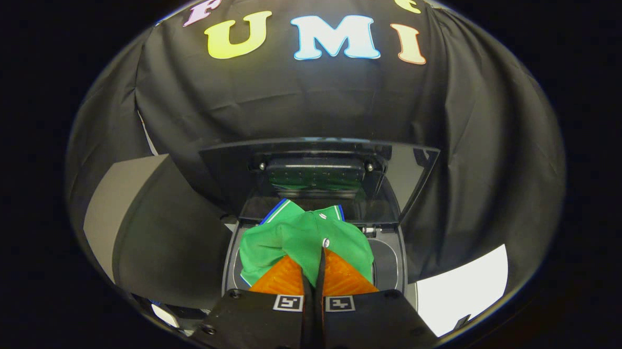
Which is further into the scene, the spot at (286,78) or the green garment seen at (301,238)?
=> spot at (286,78)
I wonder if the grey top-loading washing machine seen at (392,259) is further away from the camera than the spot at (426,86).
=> no
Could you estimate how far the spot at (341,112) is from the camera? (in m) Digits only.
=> 0.712
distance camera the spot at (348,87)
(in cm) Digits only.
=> 63.6
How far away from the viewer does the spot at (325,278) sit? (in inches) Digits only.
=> 3.4
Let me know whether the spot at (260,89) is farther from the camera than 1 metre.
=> no
